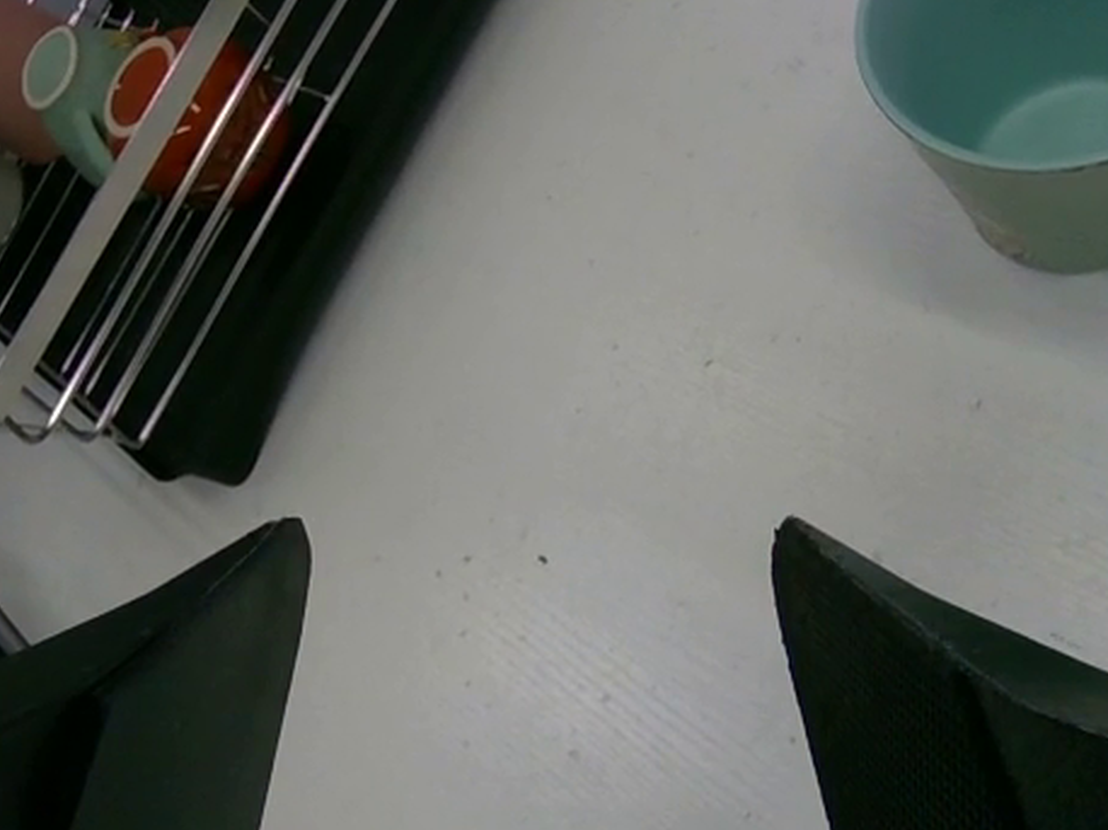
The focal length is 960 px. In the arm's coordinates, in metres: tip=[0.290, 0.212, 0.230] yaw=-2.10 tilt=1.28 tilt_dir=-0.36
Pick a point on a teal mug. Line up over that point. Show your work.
Teal mug: pixel (1070, 35)
Spot straight below the gripper: (856, 646)
Gap right in the image ≈ 0.101 m
Gap up in the image ≈ 0.186 m
Image right, in the arm's axes = (cos(yaw), sin(yaw)) = (cos(-2.10), sin(-2.10)) = (-0.505, -0.863)
Image up, in the arm's axes = (-sin(yaw), cos(yaw)) = (0.863, -0.505)
Move = gap right * image right + gap up * image up = 0.101 * (-0.505, -0.863) + 0.186 * (0.863, -0.505) = (0.110, -0.181) m
Target = tip + move = (0.290, 0.212) + (0.110, -0.181) = (0.400, 0.031) m
Length of the move = sqrt(0.110^2 + (-0.181)^2) = 0.212 m
Lined up to begin with (within 0.02 m)? 0.212 >= 0.02, so no
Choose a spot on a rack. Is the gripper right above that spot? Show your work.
Rack: pixel (189, 168)
Spot straight below the gripper: (856, 646)
Gap right in the image ≈ -0.244 m
Gap up in the image ≈ 0.211 m
Image right, in the arm's axes = (cos(yaw), sin(yaw)) = (cos(-2.10), sin(-2.10)) = (-0.505, -0.863)
Image up, in the arm's axes = (-sin(yaw), cos(yaw)) = (0.863, -0.505)
Move = gap right * image right + gap up * image up = -0.244 * (-0.505, -0.863) + 0.211 * (0.863, -0.505) = (0.305, 0.104) m
Target = tip + move = (0.290, 0.212) + (0.305, 0.104) = (0.595, 0.316) m
Length of the move = sqrt(0.305^2 + 0.104^2) = 0.322 m
Lined up (within 0.02 m)? 0.322 >= 0.02, so no
